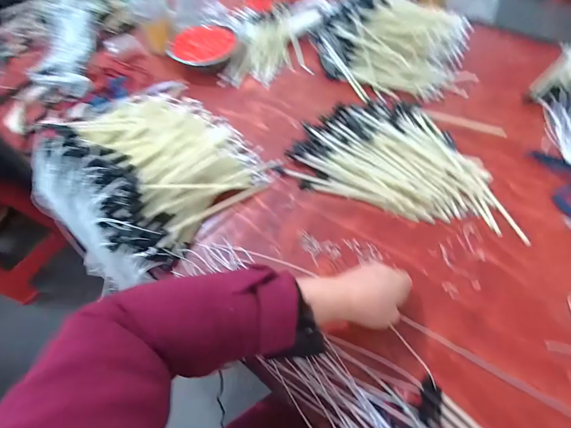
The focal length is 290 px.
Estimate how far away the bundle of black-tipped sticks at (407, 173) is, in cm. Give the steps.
Endpoints: (284, 169), (529, 245)
True span: about 44.3 cm
Apparent span = sqrt((529 - 284)^2 + (245 - 169)^2) = 257 px
Depth = focal length * true span / apparent span = 290 * 44.3 / 257 = 50.0 cm
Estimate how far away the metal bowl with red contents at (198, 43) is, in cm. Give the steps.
Endpoints: (169, 46), (237, 46)
True span: about 15.8 cm
Apparent span = 237 - 169 = 68 px
Depth = focal length * true span / apparent span = 290 * 15.8 / 68 = 67.4 cm
